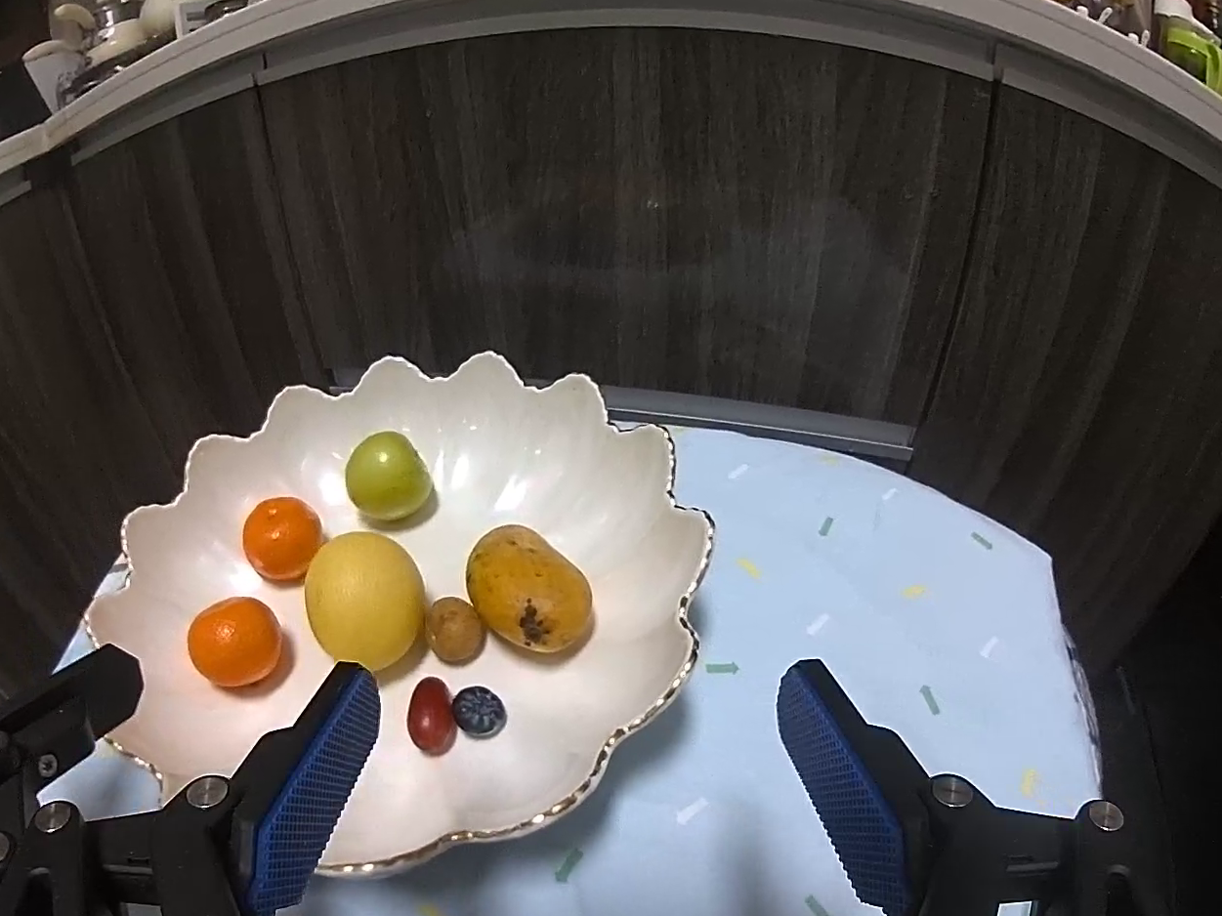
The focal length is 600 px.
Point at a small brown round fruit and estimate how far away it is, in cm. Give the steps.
Pixel: (457, 631)
Opposite edges: (455, 598), (455, 663)
Span in pixels = 663 - 598 = 65 px
True span ≈ 2.9 cm
Distance = focal length * true span / span in pixels = 600 * 2.9 / 65 = 26.8 cm
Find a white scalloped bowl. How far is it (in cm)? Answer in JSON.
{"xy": [506, 450], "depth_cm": 33.4}
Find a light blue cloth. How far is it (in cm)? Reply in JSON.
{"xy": [695, 873], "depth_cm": 19.3}
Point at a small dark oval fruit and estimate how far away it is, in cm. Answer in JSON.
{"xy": [430, 724], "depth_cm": 22.6}
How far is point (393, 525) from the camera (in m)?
0.329
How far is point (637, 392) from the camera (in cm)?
52.1
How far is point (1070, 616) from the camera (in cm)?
55.4
